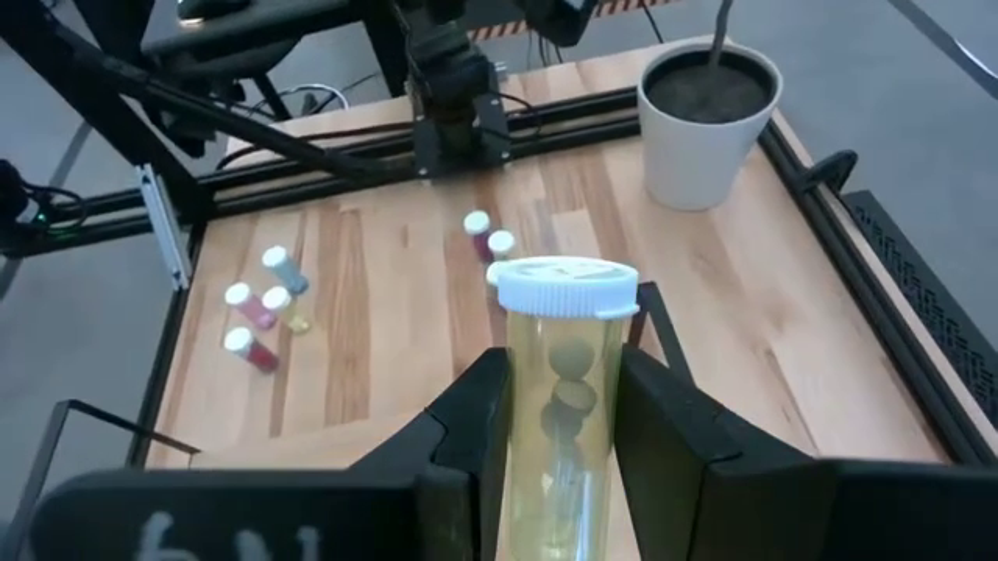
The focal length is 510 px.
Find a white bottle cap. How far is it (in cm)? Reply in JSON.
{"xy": [552, 287], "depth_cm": 9.5}
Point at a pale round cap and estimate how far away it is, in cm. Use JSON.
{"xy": [275, 296], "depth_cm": 51.8}
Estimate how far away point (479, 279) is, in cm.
57.2
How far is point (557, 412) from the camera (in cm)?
9.6
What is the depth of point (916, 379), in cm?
44.2
